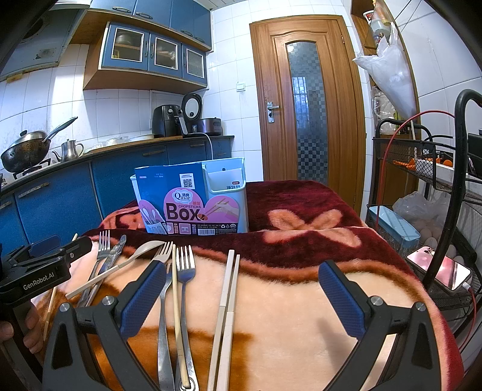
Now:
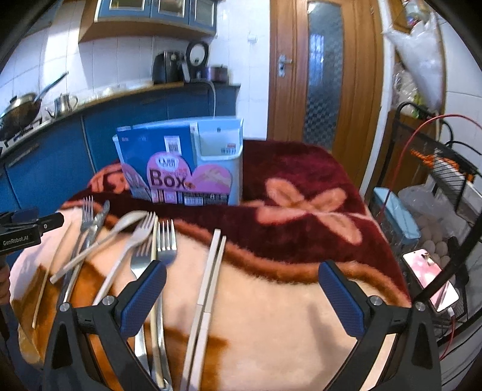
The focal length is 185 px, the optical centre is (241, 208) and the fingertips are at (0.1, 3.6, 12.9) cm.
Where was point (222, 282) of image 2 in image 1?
[241, 289]
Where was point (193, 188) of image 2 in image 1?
[206, 220]
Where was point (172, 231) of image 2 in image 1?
[190, 254]
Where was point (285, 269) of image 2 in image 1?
[295, 273]
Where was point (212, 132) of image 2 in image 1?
[218, 172]
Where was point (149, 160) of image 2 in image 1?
[165, 195]
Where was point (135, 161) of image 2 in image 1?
[152, 197]
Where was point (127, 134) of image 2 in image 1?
[144, 173]
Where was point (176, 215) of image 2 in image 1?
[191, 243]
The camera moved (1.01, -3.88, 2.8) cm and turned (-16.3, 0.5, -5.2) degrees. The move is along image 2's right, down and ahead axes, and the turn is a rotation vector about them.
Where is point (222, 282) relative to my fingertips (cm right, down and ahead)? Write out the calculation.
Same point in image 1: (241, 289)
Lens distortion: small
Without the rotation = (241, 289) rotated by (16.3, -0.5, 5.2) degrees = (235, 232)
Shift in y = 232 - 282 = -50 px
Pixels from centre = 232 - 208 = 24 px
Depth = (focal length × move down - pixels from centre × move ahead) / shift = (185 × (-3.88) - 24 × 2.8) / (-50) = (-717.8 - 67.2) / (-50) = -785 / (-50) = 15.7 cm
Right of the camera ≈ -1.7 cm
Down from the camera ≈ 6.6 cm
From the fingertips = (right, down, depth) - fingertips = (-1.7, 6.6, 15.7) - (0.1, 3.6, 12.9) = (-1.8, 3.0, 2.8) cm
Between the fingers? no
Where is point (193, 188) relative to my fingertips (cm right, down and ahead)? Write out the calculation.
Same point in image 1: (206, 220)
Lens distortion: small
Without the rotation = (206, 220) rotated by (16.3, -0.5, 5.2) degrees = (205, 163)
Shift in y = 163 - 188 = -25 px
Pixels from centre = 163 - 208 = -45 px
Depth = (focal length × move down - pixels from centre × move ahead) / shift = (185 × (-3.88) - (-45) × 2.8) / (-25) = (-717.8 - (-126)) / (-25) = -591.8 / (-25) = 23.7 cm
Right of the camera ≈ -6.3 cm
Down from the camera ≈ -2.7 cm
From the fingertips = (right, down, depth) - fingertips = (-6.3, -2.7, 23.7) - (0.1, 3.6, 12.9) = (-6.4, -6.3, 10.8) cm
Between the fingers? no
